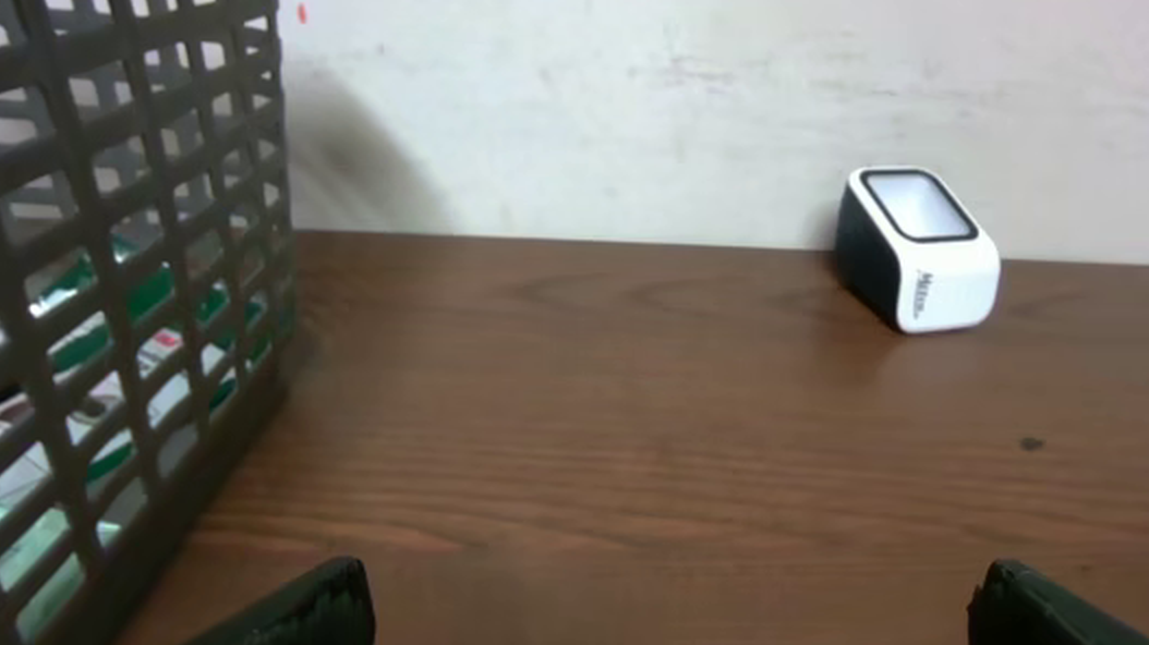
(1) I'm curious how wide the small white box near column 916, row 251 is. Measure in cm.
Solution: about 11.9 cm
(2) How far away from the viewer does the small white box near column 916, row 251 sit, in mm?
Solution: about 481 mm
